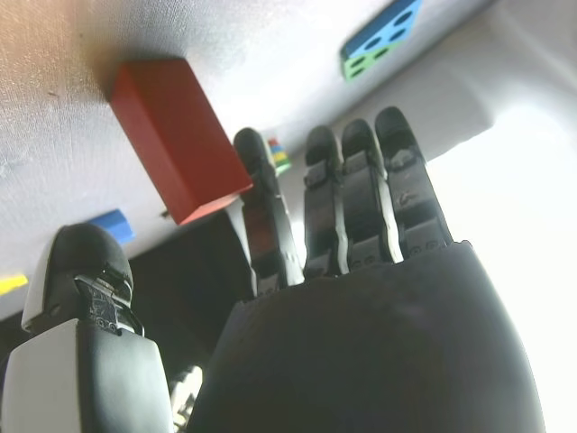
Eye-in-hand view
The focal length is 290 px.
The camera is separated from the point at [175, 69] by 4.6 inches.
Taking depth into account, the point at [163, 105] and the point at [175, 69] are 0.8 inches apart.
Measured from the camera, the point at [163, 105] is 4.3 inches away.
